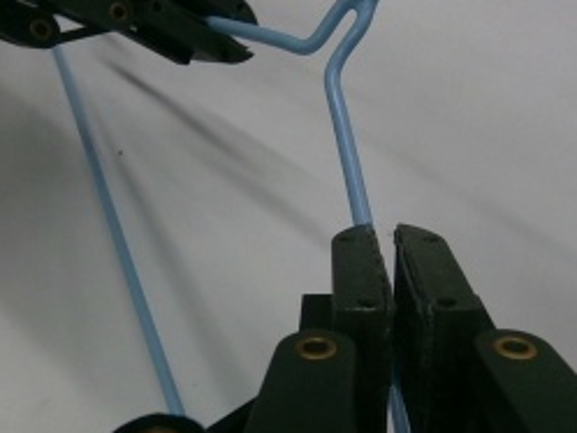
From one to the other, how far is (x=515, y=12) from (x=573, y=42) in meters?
0.033

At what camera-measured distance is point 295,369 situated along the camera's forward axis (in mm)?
64

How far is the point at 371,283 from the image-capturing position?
80 millimetres

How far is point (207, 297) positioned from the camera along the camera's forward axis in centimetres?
19.0

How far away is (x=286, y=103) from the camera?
23.4 cm

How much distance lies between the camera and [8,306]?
200 millimetres

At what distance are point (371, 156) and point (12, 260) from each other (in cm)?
15.0

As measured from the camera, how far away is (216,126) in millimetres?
233

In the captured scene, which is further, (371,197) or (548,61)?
(548,61)

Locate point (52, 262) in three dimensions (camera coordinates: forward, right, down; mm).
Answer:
(207, -92, 18)

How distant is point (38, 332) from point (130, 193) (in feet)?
0.211

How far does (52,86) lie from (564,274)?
0.806 feet

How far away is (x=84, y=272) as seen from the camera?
20.3 centimetres

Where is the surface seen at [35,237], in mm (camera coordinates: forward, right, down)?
(214, -101, 9)

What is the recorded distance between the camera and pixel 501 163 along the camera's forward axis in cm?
20.2

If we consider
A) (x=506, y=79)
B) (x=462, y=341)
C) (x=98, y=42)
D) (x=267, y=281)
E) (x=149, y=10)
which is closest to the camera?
(x=462, y=341)

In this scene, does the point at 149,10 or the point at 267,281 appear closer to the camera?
the point at 149,10

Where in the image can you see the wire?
(348, 151)
